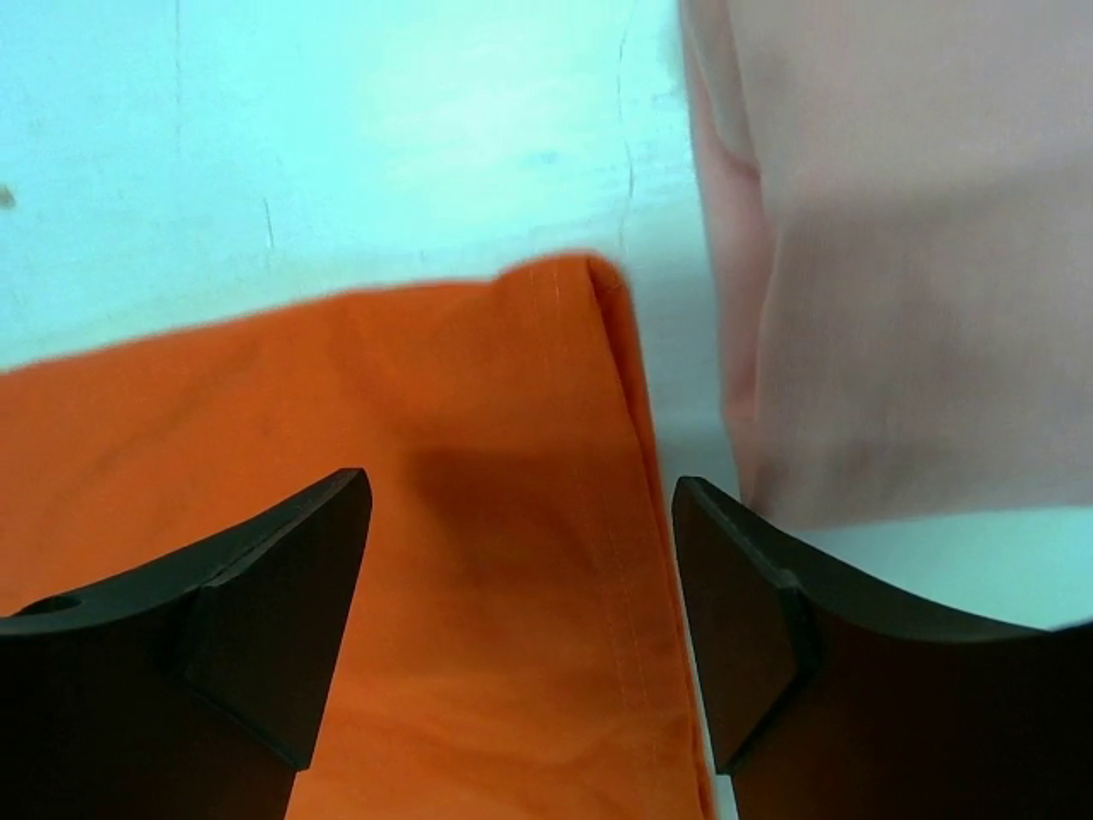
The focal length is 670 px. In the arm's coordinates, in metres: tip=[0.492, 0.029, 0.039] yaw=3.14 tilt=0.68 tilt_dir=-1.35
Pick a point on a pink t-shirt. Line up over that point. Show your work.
Pink t-shirt: at (894, 149)
Going straight down, the gripper lands at: (539, 463)
Gap right in the image ≈ 0.065 m
Gap up in the image ≈ 0.069 m
Image right, in the arm's axes = (cos(yaw), sin(yaw)) = (cos(3.14), sin(3.14)) = (-1.000, 0.002)
Image up, in the arm's axes = (-sin(yaw), cos(yaw)) = (-0.002, -1.000)
Move = gap right × image right + gap up × image up = 0.065 × (-1.000, 0.002) + 0.069 × (-0.002, -1.000) = (-0.065, -0.069) m
New position = tip + move = (0.492, 0.029) + (-0.065, -0.069) = (0.427, -0.040) m
Length of the move = √((-0.065)² + (-0.069)²) = 0.095 m
Lined up before the move (within 0.02 m)? 0.095 ≥ 0.02, so no
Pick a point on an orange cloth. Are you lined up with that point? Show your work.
Orange cloth: at (514, 679)
Going straight down, the gripper lands at: (539, 463)
Gap right in the image ≈ -0.008 m
Gap up in the image ≈ -0.067 m
Image right, in the arm's axes = (cos(yaw), sin(yaw)) = (cos(3.14), sin(3.14)) = (-1.000, 0.002)
Image up, in the arm's axes = (-sin(yaw), cos(yaw)) = (-0.002, -1.000)
Move = gap right × image right + gap up × image up = -0.008 × (-1.000, 0.002) + (-0.067) × (-0.002, -1.000) = (0.008, 0.067) m
New position = tip + move = (0.492, 0.029) + (0.008, 0.067) = (0.500, 0.096) m
Length of the move = √(0.008² + 0.067²) = 0.067 m
Lined up (within 0.02 m)? 0.067 ≥ 0.02, so no
